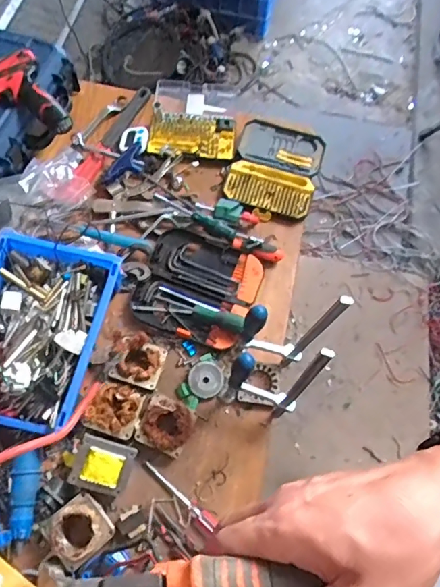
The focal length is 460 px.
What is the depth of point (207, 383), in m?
0.803
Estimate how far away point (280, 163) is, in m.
0.999
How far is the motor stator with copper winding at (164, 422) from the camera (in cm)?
76.5
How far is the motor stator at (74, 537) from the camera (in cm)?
68.7
